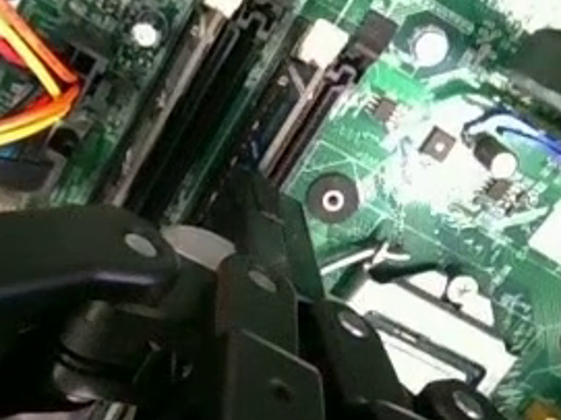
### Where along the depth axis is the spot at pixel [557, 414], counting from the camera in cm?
21.2 centimetres.

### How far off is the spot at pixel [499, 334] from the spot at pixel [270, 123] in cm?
7.8 centimetres.

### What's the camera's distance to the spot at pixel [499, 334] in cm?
20.2 centimetres.

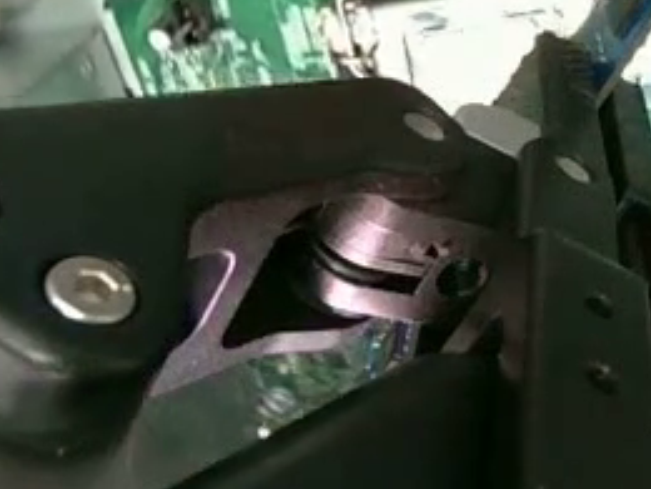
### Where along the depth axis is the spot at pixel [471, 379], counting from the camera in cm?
8.9 centimetres.

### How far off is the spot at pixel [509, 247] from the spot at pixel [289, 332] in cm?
2.6 centimetres.

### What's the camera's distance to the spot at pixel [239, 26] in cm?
24.4 centimetres.

